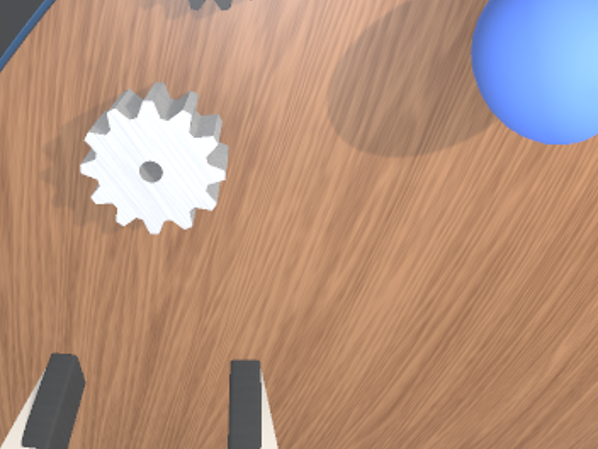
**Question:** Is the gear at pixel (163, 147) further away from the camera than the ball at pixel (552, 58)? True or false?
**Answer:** true

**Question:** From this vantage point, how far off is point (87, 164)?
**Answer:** approximately 0.165 m

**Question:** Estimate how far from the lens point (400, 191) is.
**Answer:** approximately 0.204 m

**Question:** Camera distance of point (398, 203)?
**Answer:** approximately 0.207 m

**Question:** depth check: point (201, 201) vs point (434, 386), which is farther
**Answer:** point (434, 386)

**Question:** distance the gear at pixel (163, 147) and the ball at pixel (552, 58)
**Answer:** approximately 0.125 m

